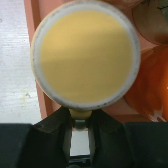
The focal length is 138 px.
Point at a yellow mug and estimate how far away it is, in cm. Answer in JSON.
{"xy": [83, 55], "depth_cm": 8.1}
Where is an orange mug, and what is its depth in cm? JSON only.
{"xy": [160, 84], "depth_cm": 9.8}
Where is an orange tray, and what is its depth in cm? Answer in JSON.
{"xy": [36, 21], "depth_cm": 14.9}
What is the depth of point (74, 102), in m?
0.084
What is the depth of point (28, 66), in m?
0.186
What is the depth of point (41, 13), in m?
0.158
